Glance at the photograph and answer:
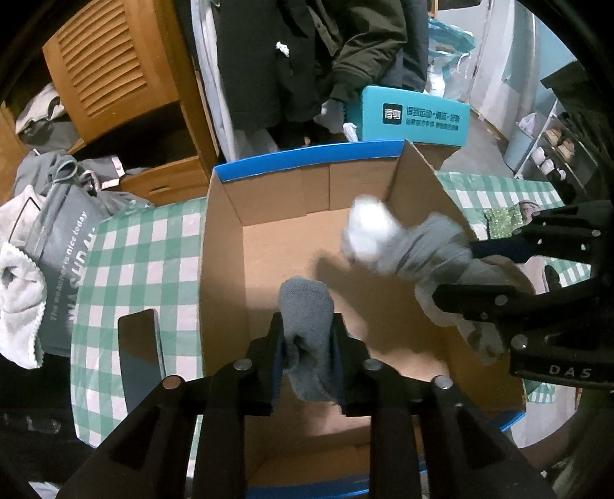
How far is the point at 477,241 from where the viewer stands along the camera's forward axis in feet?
0.405

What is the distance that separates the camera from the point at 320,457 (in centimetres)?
16.5

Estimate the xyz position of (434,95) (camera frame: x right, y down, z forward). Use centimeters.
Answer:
(34.3, -43.3, 44.1)

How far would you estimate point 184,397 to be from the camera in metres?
0.061

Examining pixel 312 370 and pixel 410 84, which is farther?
pixel 410 84

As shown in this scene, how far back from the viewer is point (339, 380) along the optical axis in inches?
3.00

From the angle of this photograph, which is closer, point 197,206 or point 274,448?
point 274,448

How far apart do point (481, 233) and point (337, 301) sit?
0.911ft

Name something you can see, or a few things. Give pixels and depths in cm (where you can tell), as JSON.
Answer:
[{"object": "folded blue-grey sock", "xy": [307, 330], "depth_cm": 9.8}, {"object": "green-and-white checked cloth", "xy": [134, 249], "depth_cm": 30.9}, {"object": "teal box", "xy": [415, 114], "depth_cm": 44.1}, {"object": "open cardboard box", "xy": [223, 268], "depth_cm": 21.5}, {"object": "grey printed bag", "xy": [61, 245]}, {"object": "white towel", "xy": [19, 299]}]

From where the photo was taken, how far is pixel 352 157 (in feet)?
0.800

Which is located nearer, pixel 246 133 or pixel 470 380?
pixel 470 380

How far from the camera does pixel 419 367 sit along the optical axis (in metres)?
0.220

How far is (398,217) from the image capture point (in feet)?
0.999

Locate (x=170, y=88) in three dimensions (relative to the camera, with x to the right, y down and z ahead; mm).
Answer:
(-345, -435, 405)

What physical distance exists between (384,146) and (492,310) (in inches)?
8.47

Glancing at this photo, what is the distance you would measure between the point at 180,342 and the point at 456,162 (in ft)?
4.281

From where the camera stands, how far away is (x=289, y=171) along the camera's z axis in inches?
9.91

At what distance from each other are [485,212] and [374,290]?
0.908ft
